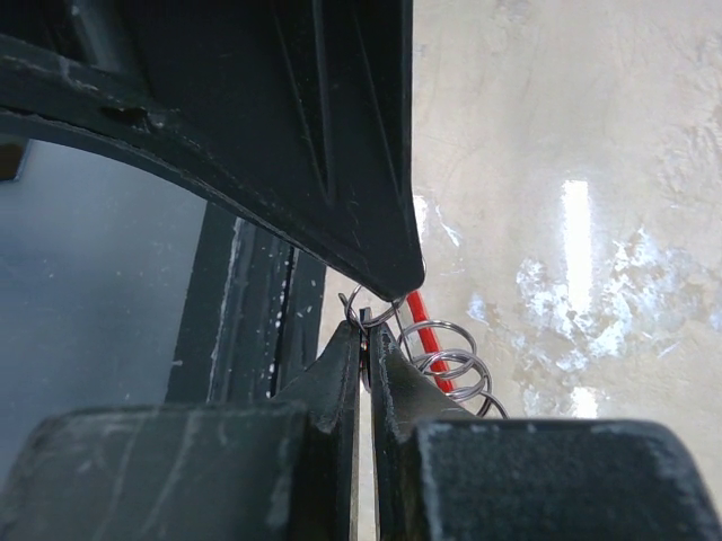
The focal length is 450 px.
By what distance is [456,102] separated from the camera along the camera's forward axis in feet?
1.437

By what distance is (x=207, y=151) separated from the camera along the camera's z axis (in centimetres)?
8.0

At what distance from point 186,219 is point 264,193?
1.448ft

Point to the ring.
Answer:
[372,311]

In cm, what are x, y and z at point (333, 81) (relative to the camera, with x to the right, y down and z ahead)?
(-0.8, -4.5, 10.1)

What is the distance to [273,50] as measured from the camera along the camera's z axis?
92 mm

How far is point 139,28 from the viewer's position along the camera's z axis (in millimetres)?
76

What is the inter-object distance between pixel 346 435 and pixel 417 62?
47.7 centimetres

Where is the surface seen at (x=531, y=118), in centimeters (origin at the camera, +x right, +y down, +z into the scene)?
(15.0, -14.6, 40.7)

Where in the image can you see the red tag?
(416, 304)

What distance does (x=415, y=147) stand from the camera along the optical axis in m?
0.436

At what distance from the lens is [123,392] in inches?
17.52

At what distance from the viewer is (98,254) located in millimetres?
515

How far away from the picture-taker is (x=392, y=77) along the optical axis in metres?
0.103

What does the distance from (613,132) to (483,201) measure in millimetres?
124

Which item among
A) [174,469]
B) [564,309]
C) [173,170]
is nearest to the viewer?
[174,469]

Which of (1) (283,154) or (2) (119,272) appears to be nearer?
(1) (283,154)

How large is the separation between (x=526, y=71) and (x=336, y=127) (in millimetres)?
394

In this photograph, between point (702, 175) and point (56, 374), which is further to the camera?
point (56, 374)
